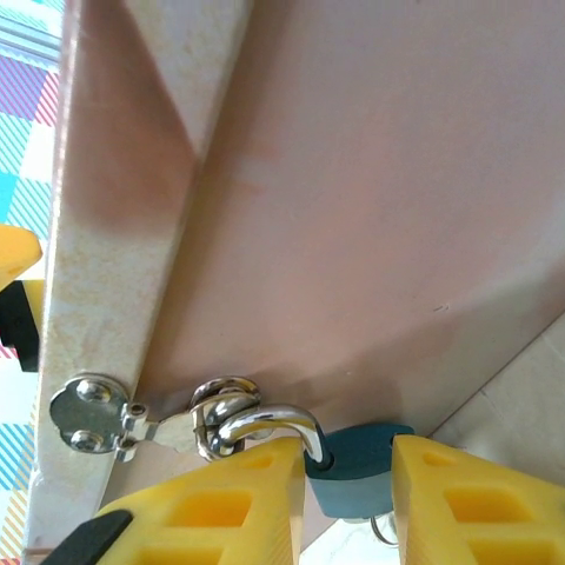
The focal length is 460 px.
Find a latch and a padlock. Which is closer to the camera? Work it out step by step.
Latch: pixel (94, 414), depth ≈ 7.5 cm
Padlock: pixel (353, 489), depth ≈ 9.7 cm
Depths: 7.5 < 9.7
Closer: latch
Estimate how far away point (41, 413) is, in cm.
7.5
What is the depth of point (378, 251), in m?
0.068
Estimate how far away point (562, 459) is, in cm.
8.4
